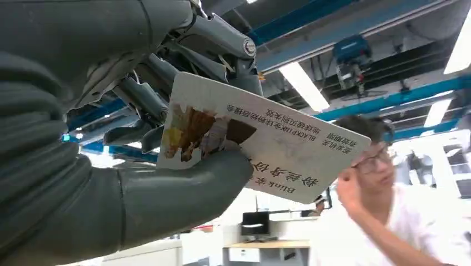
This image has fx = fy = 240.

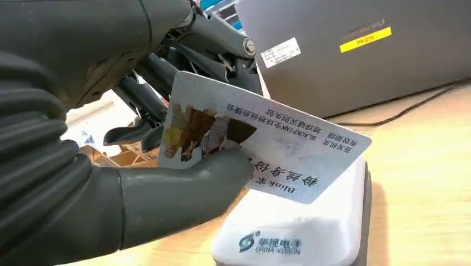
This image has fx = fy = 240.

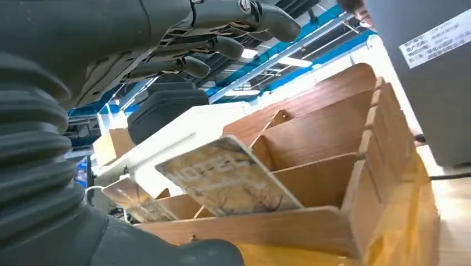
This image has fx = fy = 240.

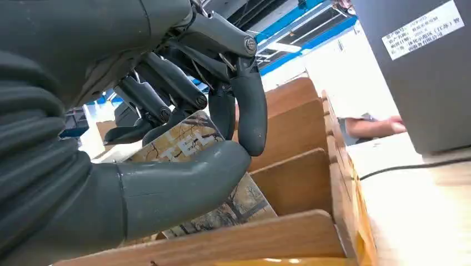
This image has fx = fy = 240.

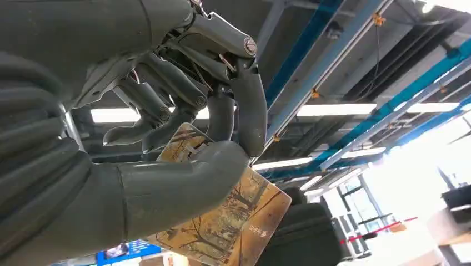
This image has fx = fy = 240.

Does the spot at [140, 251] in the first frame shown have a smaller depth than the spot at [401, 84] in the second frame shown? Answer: No
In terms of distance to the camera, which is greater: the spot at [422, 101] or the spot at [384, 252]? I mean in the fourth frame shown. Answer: The spot at [422, 101]
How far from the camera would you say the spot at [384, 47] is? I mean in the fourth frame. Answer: 27.5 centimeters
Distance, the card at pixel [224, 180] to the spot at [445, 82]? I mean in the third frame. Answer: 28.6 centimeters
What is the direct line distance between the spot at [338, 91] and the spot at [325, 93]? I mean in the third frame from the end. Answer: 1.3 centimeters
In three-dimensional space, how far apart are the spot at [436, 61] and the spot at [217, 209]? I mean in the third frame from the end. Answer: 28.5 centimeters
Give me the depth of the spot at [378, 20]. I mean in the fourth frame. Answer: 26.9 centimeters
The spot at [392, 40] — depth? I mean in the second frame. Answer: 37.0 centimeters
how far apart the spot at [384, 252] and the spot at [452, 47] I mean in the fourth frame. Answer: 22.7 centimeters
